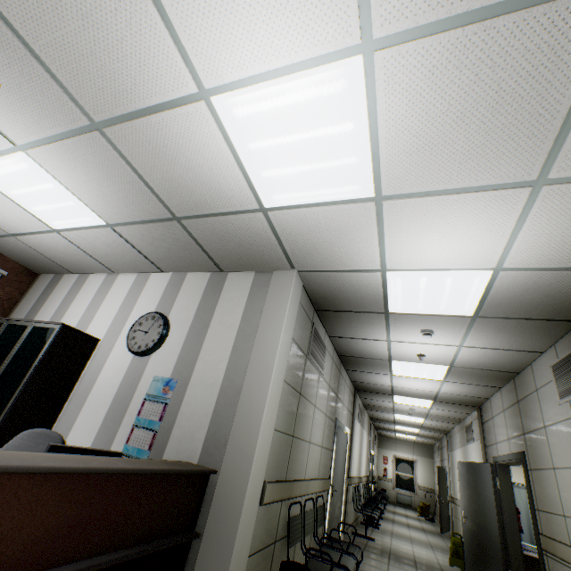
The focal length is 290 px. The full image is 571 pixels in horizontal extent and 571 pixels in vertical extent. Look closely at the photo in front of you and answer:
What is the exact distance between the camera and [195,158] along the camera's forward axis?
2.25m

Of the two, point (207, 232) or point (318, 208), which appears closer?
point (318, 208)

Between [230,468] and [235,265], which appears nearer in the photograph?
[230,468]

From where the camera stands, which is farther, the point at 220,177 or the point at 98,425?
the point at 98,425

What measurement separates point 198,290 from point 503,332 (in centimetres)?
395

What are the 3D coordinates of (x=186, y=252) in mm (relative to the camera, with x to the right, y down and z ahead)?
(-1211, -411, 3506)

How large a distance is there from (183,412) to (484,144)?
331cm

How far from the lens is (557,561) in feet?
11.6

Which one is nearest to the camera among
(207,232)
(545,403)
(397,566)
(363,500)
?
(207,232)

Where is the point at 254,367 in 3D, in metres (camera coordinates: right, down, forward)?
(-0.31, 0.82, 2.88)

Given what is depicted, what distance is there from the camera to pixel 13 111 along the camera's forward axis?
2.22 meters

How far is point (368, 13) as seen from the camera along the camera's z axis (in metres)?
1.34

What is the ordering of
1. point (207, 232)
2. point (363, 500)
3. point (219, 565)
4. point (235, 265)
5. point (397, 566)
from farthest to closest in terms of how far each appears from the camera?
point (363, 500), point (397, 566), point (235, 265), point (207, 232), point (219, 565)

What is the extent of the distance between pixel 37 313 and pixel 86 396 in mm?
2222

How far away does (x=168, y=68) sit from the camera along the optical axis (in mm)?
1719

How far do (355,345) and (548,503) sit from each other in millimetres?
3154

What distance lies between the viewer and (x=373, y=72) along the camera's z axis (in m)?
1.54

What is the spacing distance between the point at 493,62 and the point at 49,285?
632cm

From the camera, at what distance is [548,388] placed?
3.79 meters

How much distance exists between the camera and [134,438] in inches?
114

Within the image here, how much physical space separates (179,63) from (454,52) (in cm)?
149

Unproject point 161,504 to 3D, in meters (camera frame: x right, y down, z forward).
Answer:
(-0.86, 1.51, 1.97)

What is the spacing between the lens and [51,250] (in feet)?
13.9
